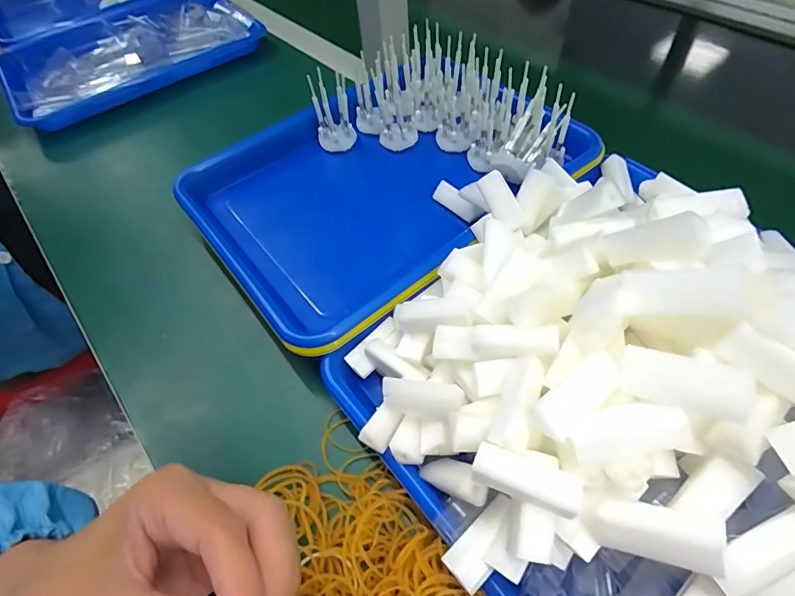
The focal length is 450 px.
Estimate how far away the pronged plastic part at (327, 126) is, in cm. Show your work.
Endpoints: (318, 66), (334, 153)
Physical span: about 8.6 cm
Span in pixels = sqrt((334 - 318)^2 + (153 - 66)^2) = 88 px
Depth = focal length * physical span / span in pixels = 450 * 8.6 / 88 = 44.0 cm
